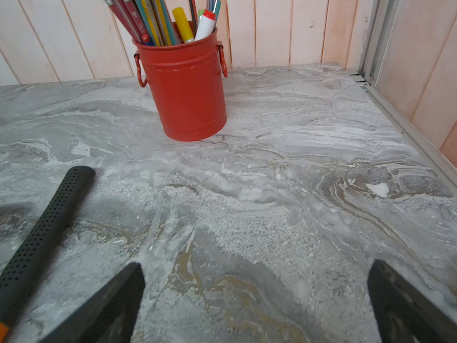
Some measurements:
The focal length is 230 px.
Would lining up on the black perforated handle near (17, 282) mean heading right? no
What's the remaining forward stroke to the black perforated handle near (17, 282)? 4.8 cm
